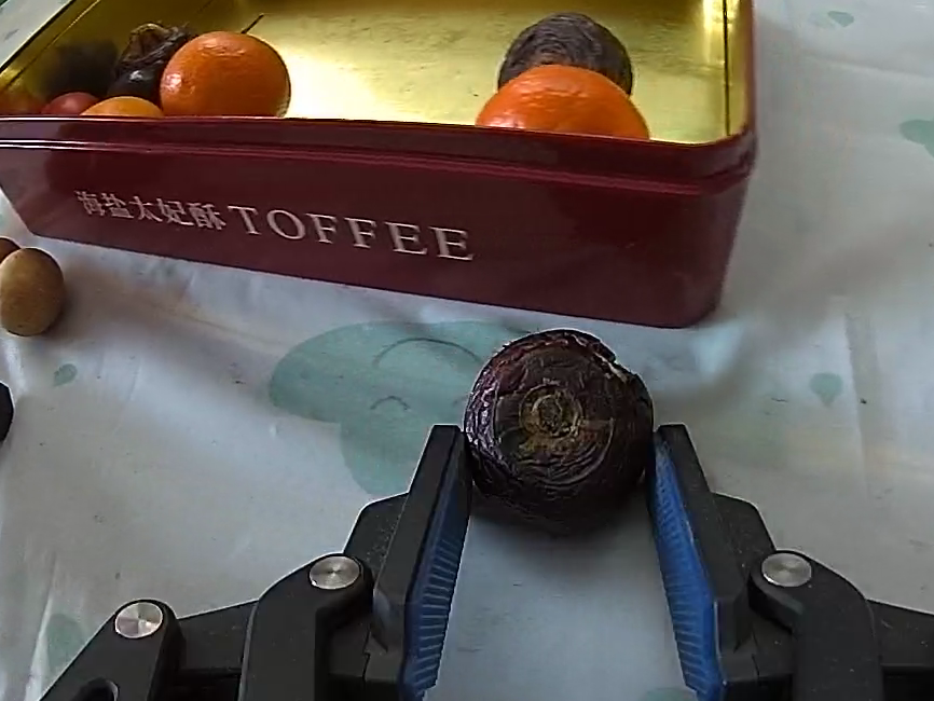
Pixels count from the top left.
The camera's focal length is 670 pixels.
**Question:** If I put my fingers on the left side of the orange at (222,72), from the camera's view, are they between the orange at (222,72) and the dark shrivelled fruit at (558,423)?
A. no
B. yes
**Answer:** A

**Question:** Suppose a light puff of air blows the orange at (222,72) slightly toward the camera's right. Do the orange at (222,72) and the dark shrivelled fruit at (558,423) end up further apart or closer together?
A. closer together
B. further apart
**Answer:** A

